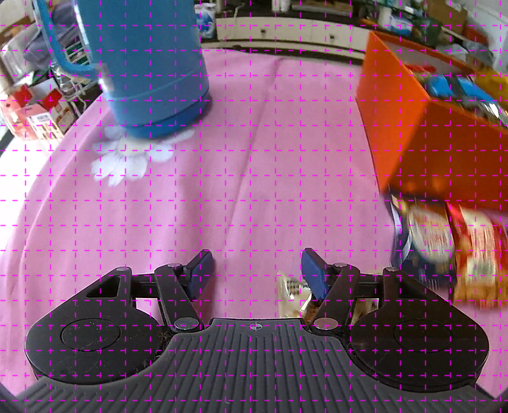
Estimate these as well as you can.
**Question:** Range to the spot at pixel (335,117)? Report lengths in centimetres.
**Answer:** The spot at pixel (335,117) sits about 26.1 centimeters away.

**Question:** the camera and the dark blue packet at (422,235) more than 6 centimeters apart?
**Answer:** yes

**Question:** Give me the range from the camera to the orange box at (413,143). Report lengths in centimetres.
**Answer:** Depth: 14.1 centimeters.

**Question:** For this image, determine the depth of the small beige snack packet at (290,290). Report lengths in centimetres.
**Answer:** Roughly 14.4 centimeters.

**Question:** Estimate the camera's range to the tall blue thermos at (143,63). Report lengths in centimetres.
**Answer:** It's roughly 18.1 centimeters from the lens.

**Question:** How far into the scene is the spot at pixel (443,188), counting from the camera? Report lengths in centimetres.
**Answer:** About 16.6 centimeters.

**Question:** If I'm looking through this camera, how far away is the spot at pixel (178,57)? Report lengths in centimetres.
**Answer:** Close to 19.8 centimeters.

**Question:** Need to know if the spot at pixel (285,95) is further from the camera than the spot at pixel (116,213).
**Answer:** yes

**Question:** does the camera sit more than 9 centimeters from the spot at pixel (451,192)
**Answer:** yes

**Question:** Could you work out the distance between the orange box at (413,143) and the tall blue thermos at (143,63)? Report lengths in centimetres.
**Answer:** That's roughly 24.3 centimeters.

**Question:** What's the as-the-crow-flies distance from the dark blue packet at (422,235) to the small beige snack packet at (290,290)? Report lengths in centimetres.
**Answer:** Close to 10.8 centimeters.

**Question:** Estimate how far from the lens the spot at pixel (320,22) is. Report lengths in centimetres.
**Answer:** It's 103.3 centimeters away.

